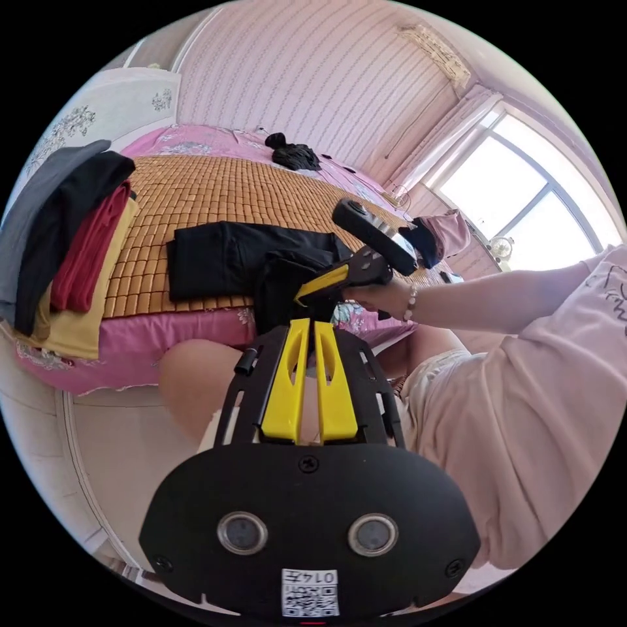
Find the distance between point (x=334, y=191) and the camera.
32.7 inches.
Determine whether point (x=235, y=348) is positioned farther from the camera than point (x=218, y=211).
Nope.
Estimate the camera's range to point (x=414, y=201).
71.8 inches.
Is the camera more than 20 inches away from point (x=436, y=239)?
Yep.
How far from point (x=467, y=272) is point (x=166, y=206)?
87.7 inches.
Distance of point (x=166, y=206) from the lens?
12.6 inches.
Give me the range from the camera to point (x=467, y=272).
57.1 inches.
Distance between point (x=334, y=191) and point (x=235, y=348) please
36.5 inches.
